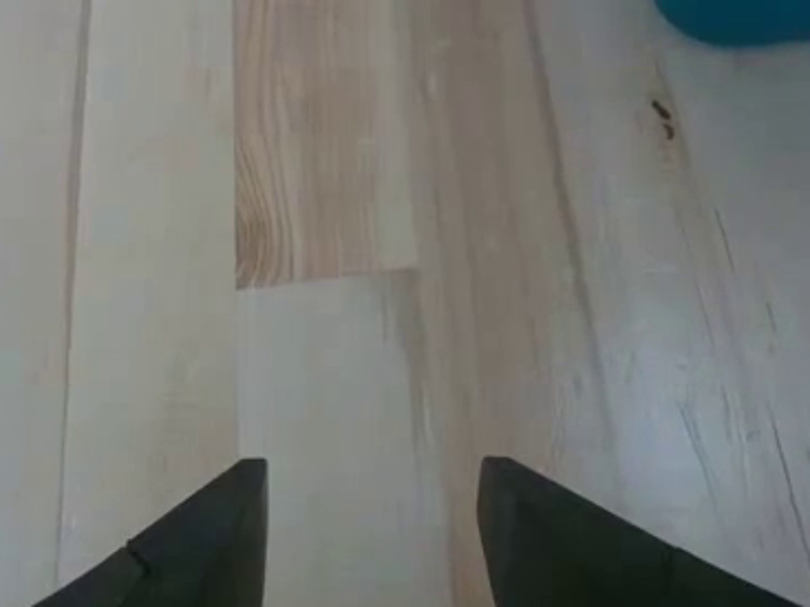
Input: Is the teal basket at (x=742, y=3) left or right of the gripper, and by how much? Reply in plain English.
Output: Taken left-right from the claw, the teal basket at (x=742, y=3) is located 8.1 cm right.
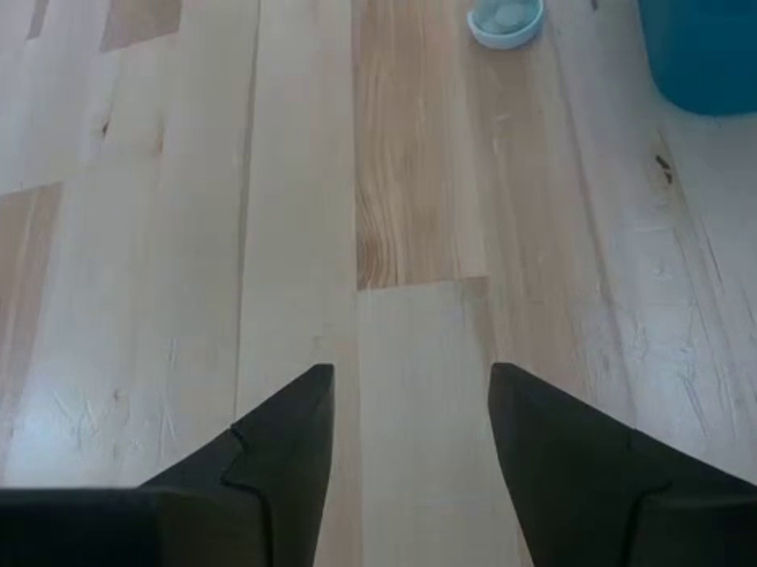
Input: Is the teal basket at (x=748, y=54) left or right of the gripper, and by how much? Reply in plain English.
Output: Taken left-right from the claw, the teal basket at (x=748, y=54) is located 9.2 cm right.
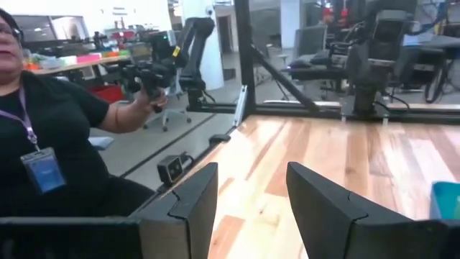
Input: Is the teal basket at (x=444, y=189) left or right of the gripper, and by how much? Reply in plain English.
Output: Taken left-right from the claw, the teal basket at (x=444, y=189) is located 27.2 cm right.
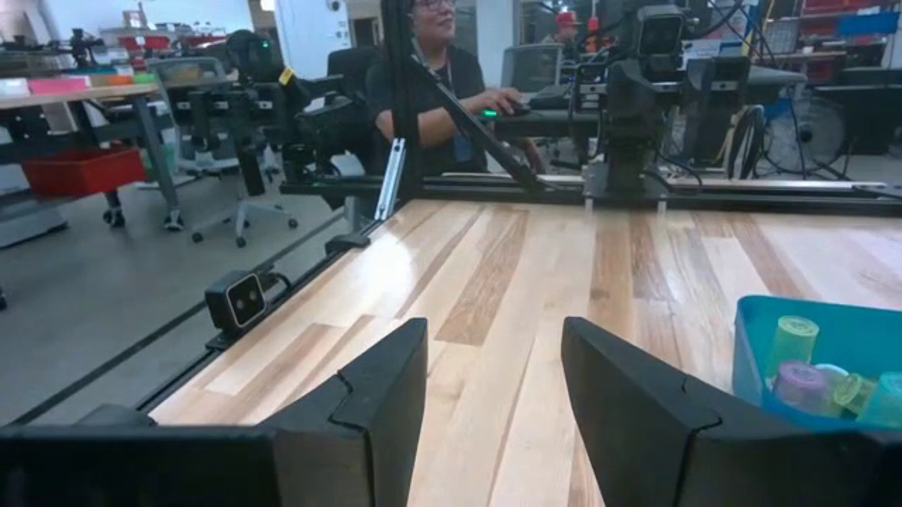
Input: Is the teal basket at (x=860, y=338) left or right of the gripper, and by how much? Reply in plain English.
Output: Taken left-right from the claw, the teal basket at (x=860, y=338) is located 26.8 cm right.
